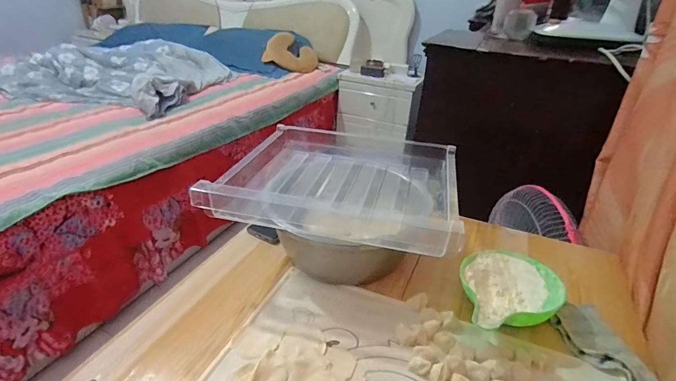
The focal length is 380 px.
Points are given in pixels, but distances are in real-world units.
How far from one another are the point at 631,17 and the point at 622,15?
0.023 meters

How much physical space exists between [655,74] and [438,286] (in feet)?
1.810

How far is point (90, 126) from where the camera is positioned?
4.347 feet

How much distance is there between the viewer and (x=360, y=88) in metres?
2.147

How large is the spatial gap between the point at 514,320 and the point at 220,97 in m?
1.470

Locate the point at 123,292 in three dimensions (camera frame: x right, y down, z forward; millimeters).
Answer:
(-674, 320, 1179)

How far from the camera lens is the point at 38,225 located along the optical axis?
911 millimetres

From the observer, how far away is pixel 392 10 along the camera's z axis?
224.3 cm

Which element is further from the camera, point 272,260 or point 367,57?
point 367,57

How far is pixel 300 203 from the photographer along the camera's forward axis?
2.046ft

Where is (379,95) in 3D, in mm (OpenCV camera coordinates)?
(233, -530, 2097)

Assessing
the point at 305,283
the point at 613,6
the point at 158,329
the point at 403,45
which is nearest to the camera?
the point at 158,329

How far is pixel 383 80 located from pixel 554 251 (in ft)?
5.151

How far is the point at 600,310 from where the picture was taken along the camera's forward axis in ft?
2.015

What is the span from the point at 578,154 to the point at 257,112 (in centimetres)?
119.1

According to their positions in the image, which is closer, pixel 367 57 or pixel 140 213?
pixel 140 213

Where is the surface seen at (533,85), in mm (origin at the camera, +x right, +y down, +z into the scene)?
(531, -285, 1021)

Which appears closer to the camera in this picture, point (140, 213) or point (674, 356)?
point (674, 356)

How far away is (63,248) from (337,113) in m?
1.577

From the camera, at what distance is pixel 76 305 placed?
1.042 m

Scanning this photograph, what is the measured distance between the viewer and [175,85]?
1554 mm

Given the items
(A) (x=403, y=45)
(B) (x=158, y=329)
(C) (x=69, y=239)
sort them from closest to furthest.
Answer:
(B) (x=158, y=329) → (C) (x=69, y=239) → (A) (x=403, y=45)

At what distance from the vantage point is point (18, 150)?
1084mm
